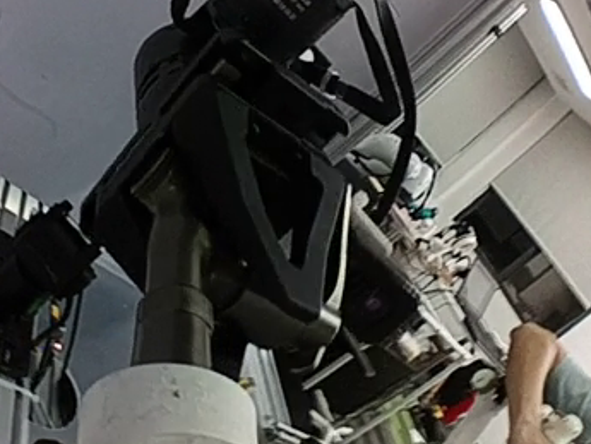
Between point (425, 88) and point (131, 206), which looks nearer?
point (131, 206)

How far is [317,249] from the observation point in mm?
180

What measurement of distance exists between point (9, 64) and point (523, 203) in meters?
5.433

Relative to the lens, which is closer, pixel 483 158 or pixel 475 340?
pixel 475 340

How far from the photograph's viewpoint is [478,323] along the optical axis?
259.6 centimetres

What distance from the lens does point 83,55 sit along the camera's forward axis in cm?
62.8

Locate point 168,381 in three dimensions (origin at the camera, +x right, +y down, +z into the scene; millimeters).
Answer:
(-22, 29, 100)

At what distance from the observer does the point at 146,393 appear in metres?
0.098

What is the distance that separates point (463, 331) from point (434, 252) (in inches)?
18.67

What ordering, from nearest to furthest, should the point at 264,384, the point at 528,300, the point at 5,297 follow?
the point at 5,297, the point at 264,384, the point at 528,300

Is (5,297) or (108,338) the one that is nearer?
(5,297)

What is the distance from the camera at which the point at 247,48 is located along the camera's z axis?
19.7 centimetres

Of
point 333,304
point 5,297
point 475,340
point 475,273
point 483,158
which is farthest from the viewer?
point 483,158

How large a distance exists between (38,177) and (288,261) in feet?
2.122

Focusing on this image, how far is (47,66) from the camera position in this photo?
24.51 inches

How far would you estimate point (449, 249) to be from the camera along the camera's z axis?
9.445 feet

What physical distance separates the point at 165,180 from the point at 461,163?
5.949 m

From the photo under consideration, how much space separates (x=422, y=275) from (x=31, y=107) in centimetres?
230.2

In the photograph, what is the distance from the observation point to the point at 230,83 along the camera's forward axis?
0.201 m

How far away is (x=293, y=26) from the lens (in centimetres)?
27.2

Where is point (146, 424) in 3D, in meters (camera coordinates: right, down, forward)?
(-0.024, 0.034, 0.092)

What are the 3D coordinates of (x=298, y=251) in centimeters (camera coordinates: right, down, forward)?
(0.1, 0.9, 17.8)

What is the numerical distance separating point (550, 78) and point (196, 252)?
601.3 centimetres
